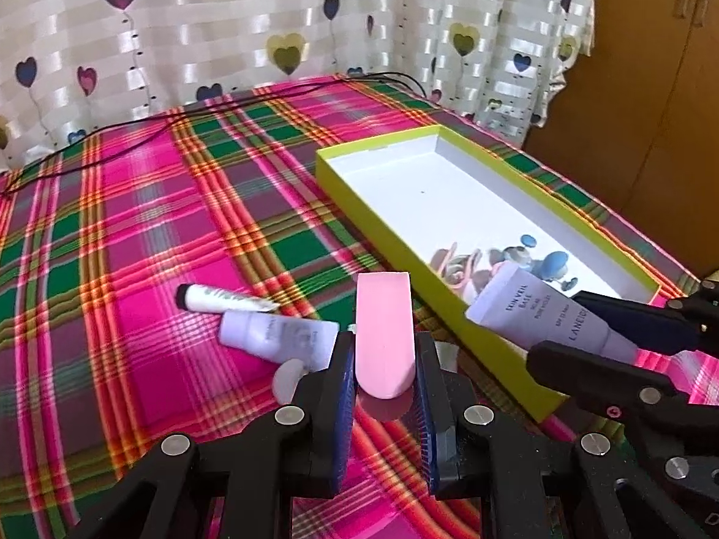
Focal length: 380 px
(1) When painting this scene from back to front, would the small white tube @ [220, 298] be painted before the pink clip?
Solution: yes
(2) If the arm must approach the pink clip from the side without crossing over the Laneige tube @ [545, 313] in the image, should it come from the right or left?
Solution: left
(3) If this photo were flipped horizontally, left to right, would the pink clip be on the right or left side of the Laneige tube @ [545, 313]?
Solution: right
(4) Should a centred tool travel away from or towards the left side of the frame to grab the small white tube @ [220, 298]?
Solution: towards
